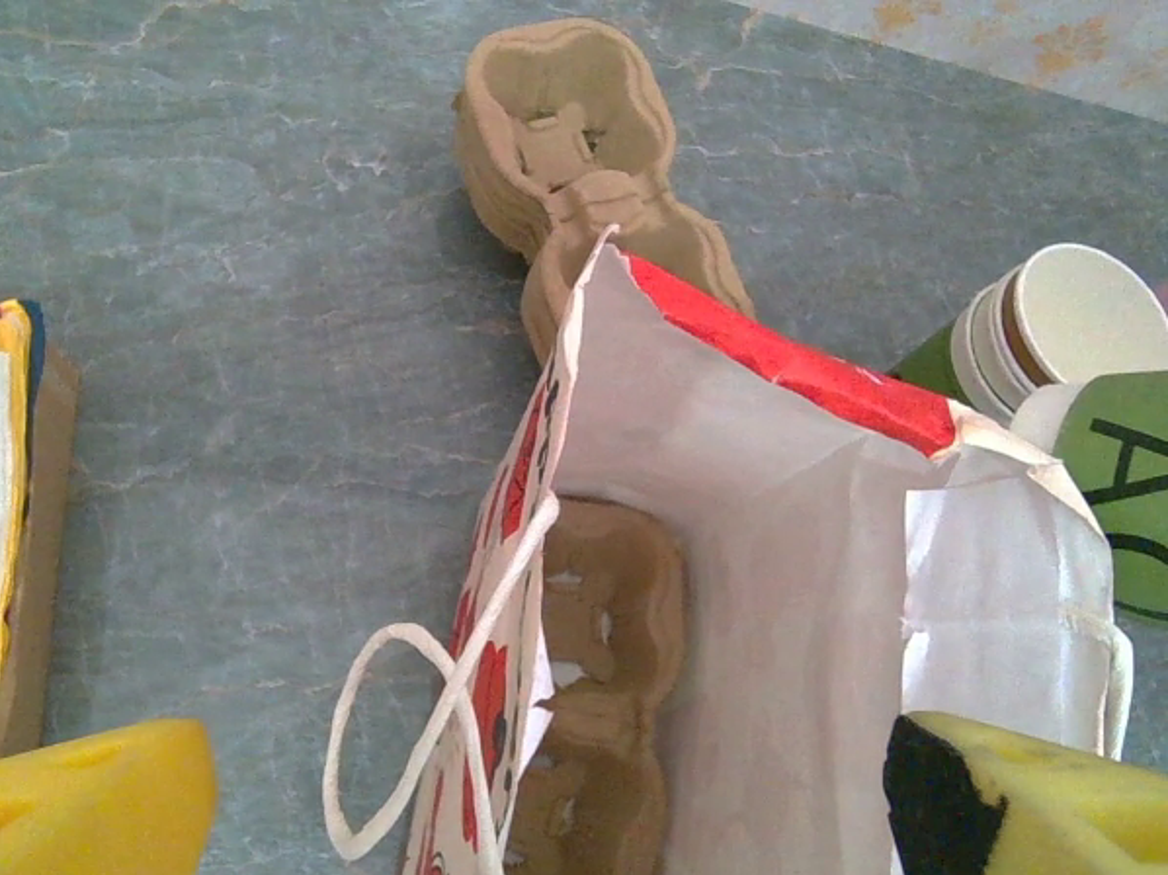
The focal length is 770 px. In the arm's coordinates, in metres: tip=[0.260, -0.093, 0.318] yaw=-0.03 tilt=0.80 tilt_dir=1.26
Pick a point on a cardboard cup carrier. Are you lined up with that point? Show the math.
Cardboard cup carrier: pixel (592, 725)
Going straight down, the gripper lands at: (382, 726)
Error right in the picture ≈ 0.098 m
Error up in the picture ≈ 0.000 m
Picture right, in the arm's axes = (cos(yaw), sin(yaw)) = (cos(-0.03), sin(-0.03)) = (1.000, -0.030)
Picture up, in the arm's axes = (-sin(yaw), cos(yaw)) = (0.030, 1.000)
Move = error right × picture right + error up × picture up = 0.098 × (1.000, -0.030) + 0.000 × (0.030, 1.000) = (0.098, -0.003) m
New position = tip + move = (0.260, -0.093) + (0.098, -0.003) = (0.358, -0.096) m
Length of the move = √(0.098² + (-0.003)²) = 0.098 m
Lined up (within 0.02 m)? 0.098 ≥ 0.02, so no
